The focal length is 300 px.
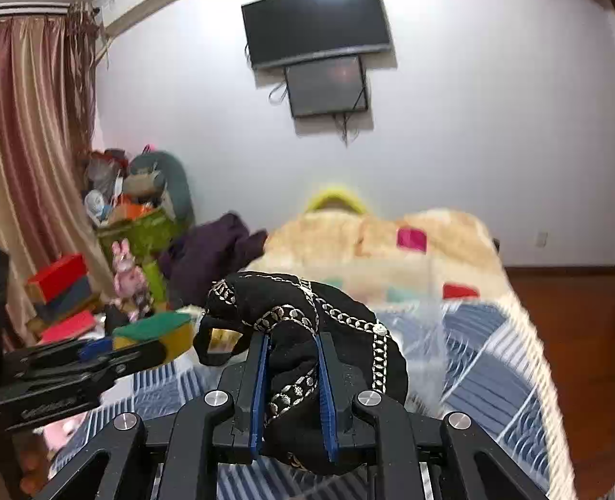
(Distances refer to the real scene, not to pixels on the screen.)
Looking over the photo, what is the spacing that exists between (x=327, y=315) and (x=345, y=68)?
145.3cm

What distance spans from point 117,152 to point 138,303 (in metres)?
1.267

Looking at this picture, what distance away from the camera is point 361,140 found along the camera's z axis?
145.5 centimetres

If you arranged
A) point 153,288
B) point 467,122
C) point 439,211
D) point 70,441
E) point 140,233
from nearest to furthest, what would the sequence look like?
1. point 70,441
2. point 439,211
3. point 153,288
4. point 467,122
5. point 140,233

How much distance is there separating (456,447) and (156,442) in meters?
0.074

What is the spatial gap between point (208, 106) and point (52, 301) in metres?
1.332

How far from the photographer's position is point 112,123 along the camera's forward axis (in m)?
1.701

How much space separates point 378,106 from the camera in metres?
1.359

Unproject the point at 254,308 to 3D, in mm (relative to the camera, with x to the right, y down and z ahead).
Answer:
(-24, 26, 128)

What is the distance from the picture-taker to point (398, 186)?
1.504 metres

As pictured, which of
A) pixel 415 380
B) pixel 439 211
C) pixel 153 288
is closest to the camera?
pixel 415 380

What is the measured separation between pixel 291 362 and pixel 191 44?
1.950 meters

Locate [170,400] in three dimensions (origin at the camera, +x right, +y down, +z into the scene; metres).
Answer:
(-0.161, 0.177, 0.292)

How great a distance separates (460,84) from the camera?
1.196 meters

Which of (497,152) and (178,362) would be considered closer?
(178,362)

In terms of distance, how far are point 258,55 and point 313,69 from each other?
31.3 centimetres

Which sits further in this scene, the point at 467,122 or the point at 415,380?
the point at 467,122

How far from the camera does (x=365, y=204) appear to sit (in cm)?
159.1

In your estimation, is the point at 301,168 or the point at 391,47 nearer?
the point at 391,47

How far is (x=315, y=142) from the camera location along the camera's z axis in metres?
1.511

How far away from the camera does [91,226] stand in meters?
1.504

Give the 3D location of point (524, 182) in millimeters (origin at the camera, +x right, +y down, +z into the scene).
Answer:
(1205, -397, 1296)

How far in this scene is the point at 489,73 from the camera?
1.121 metres
